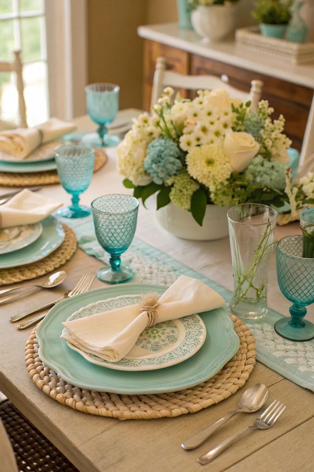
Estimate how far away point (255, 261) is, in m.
1.493
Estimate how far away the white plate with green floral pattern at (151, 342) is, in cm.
138.5
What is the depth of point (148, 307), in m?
1.417
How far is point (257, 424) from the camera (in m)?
1.284
